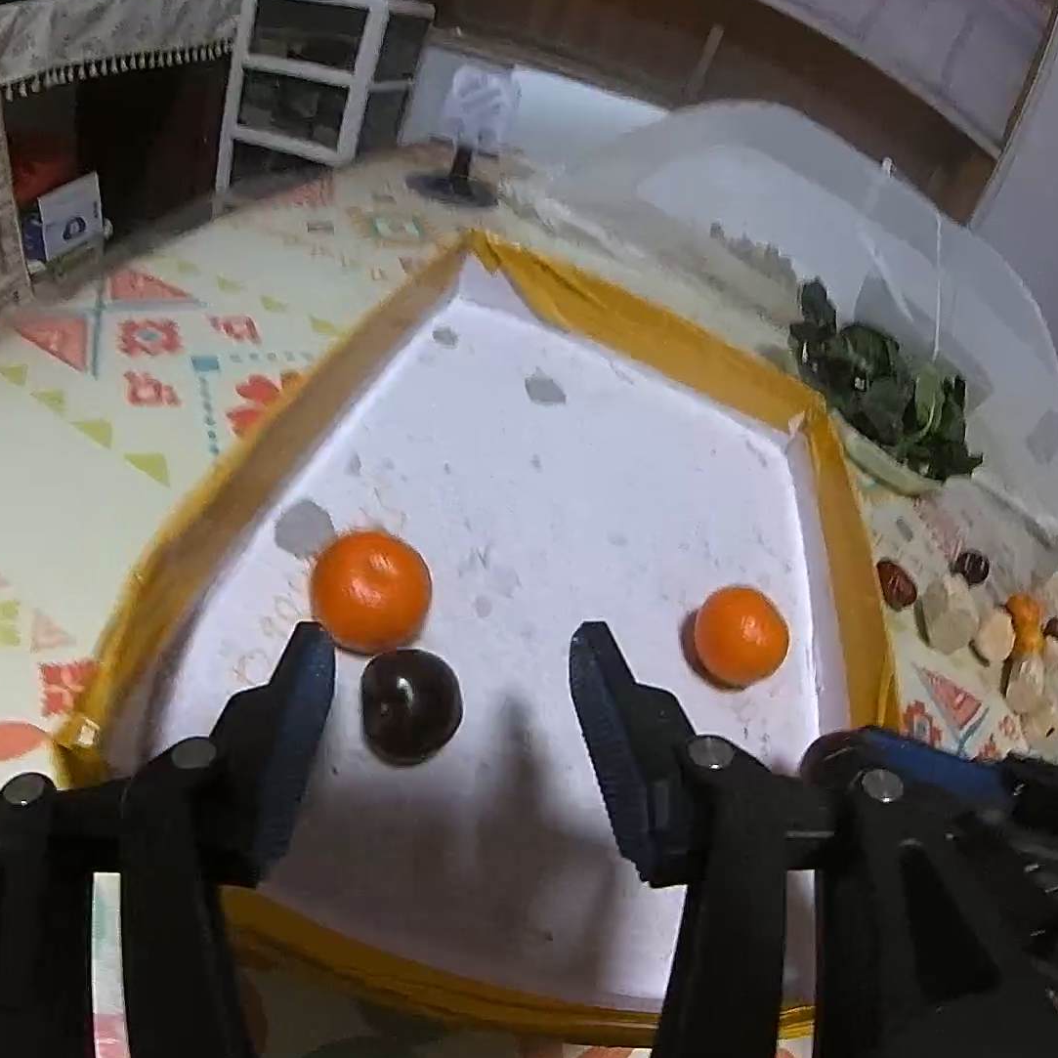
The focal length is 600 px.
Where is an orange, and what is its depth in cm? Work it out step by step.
Position in the image: (369, 587)
Opposite edges: (310, 592), (431, 592)
Apparent span = 431 - 310 = 121 px
True span: about 3.3 cm
Distance from the camera = focal length * true span / apparent span = 600 * 3.3 / 121 = 16.4 cm
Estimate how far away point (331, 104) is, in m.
1.187
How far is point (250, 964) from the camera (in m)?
0.102
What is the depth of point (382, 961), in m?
0.097
